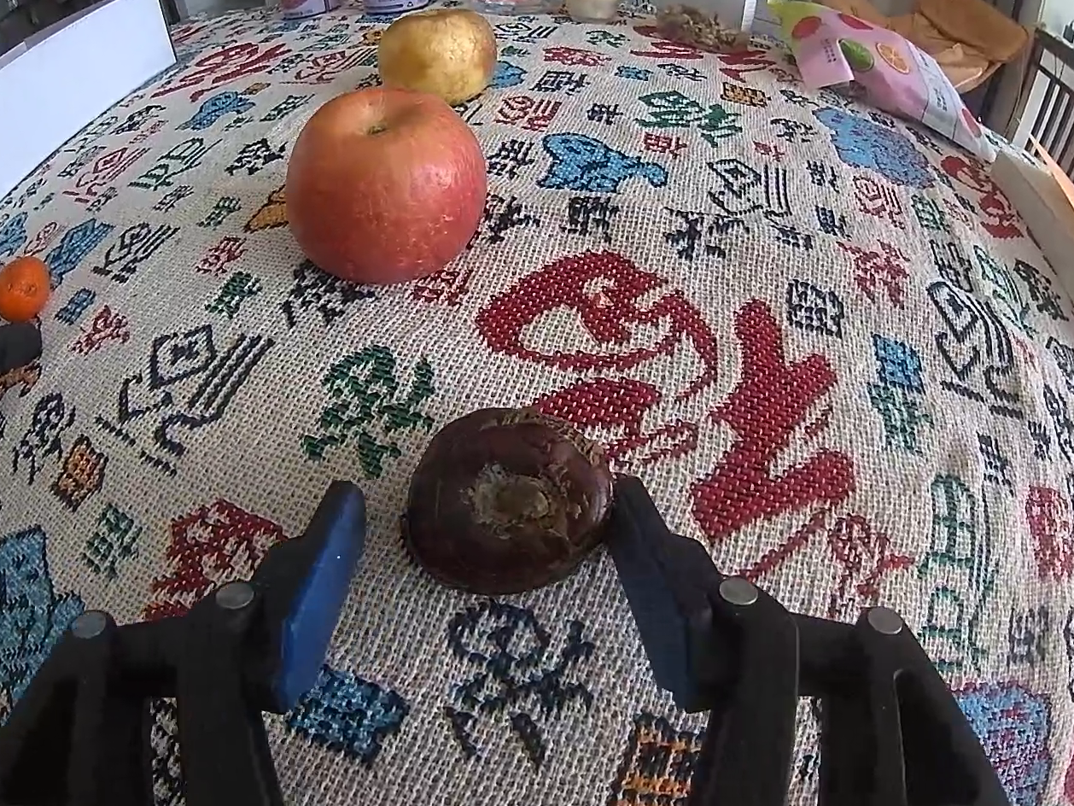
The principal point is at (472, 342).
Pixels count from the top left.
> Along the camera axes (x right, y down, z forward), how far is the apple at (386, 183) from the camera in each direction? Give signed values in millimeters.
[-27, -49, 141]
